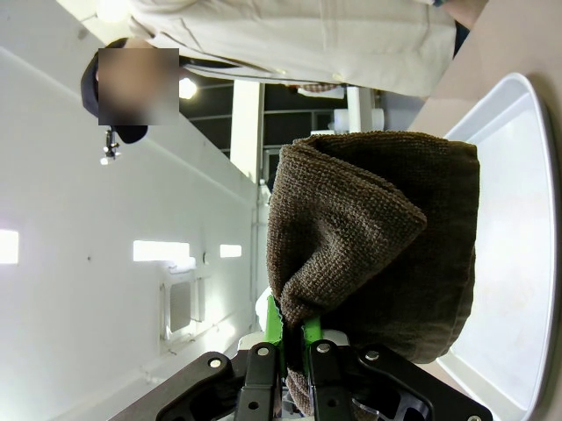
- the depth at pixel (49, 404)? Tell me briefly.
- Maybe 139.0 centimetres.
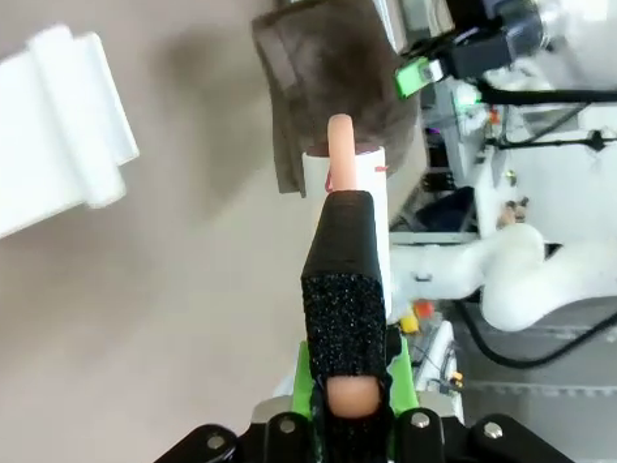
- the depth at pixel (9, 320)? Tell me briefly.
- Maybe 28.1 centimetres.
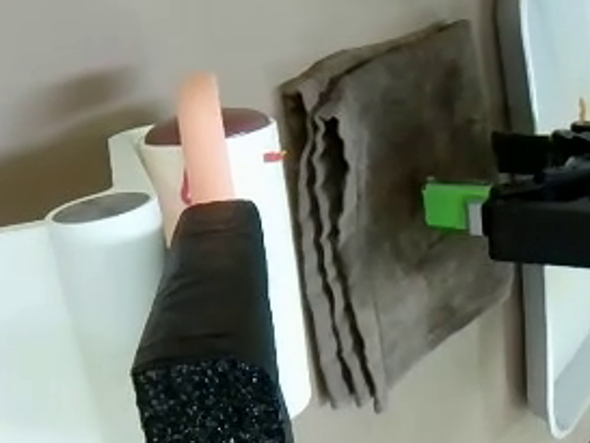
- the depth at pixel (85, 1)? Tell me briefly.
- Maybe 25.2 centimetres.
